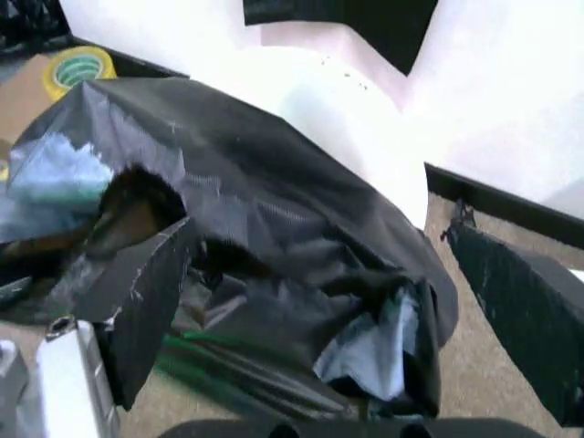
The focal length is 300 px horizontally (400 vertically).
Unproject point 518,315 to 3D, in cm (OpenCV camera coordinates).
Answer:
(6.8, 2.1, 8.6)

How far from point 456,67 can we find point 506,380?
389 mm

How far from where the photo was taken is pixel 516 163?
0.526 m

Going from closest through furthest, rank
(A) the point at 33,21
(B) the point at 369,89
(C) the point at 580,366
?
(C) the point at 580,366, (B) the point at 369,89, (A) the point at 33,21

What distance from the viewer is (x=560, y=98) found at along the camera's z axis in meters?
0.448

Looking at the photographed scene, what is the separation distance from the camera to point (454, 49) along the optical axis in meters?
0.454

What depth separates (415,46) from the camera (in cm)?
44.5

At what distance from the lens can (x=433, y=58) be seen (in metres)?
0.471

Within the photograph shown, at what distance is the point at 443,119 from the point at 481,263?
492 mm

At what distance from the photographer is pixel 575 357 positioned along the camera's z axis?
70 millimetres

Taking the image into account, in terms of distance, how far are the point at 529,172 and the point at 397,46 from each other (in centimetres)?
30.7

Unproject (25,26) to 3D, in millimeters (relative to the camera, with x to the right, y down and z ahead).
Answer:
(-600, -332, 665)

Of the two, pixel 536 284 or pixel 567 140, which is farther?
pixel 567 140

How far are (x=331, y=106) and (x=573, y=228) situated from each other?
55.5 centimetres

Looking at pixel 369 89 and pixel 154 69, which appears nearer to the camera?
pixel 369 89

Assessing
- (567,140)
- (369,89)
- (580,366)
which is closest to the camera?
(580,366)

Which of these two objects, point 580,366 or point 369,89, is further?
point 369,89

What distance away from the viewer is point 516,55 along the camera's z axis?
1.423ft

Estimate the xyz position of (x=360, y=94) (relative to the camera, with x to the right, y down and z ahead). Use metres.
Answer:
(0.078, -0.104, 0.322)

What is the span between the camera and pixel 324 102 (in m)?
0.344

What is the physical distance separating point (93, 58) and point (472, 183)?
29.63 inches

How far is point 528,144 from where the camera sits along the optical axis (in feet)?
1.642
